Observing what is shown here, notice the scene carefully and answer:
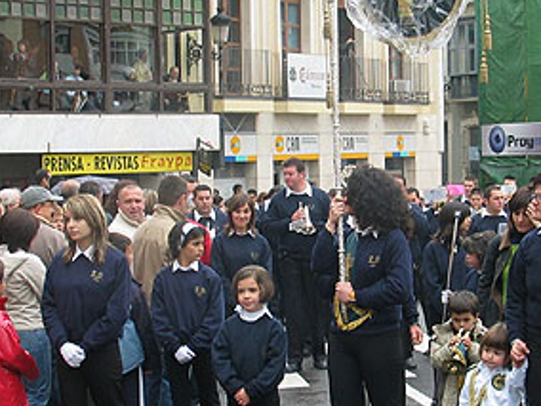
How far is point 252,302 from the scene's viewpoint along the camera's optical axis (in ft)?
25.6

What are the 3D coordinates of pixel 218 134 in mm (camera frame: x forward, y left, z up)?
(32066, 1271, 1673)

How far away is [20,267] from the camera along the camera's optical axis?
8942mm

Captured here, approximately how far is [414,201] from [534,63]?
2981 centimetres

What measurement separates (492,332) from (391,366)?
2.09 ft

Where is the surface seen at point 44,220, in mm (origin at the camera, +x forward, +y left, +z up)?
(10556, 1797, -138)

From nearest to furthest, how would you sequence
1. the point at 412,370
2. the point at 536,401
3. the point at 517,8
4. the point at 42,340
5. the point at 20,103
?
the point at 536,401, the point at 42,340, the point at 412,370, the point at 20,103, the point at 517,8

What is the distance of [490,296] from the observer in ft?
27.1

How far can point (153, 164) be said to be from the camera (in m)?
30.6

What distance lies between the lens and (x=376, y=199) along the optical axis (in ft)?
24.8

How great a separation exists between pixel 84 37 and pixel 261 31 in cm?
908

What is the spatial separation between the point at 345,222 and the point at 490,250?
107 centimetres

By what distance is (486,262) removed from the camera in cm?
819

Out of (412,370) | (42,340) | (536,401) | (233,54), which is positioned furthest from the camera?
(233,54)

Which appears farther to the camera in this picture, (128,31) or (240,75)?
(240,75)

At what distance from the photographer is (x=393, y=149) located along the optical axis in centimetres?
4121

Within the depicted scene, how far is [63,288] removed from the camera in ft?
25.8

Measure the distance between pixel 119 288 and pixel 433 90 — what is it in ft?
117

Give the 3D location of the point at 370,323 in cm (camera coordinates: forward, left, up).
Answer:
(751, -58, -69)

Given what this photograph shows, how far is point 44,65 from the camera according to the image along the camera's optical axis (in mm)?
28639

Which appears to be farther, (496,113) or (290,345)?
(496,113)

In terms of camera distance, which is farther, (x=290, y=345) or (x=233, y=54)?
(x=233, y=54)

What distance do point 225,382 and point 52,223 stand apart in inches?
133
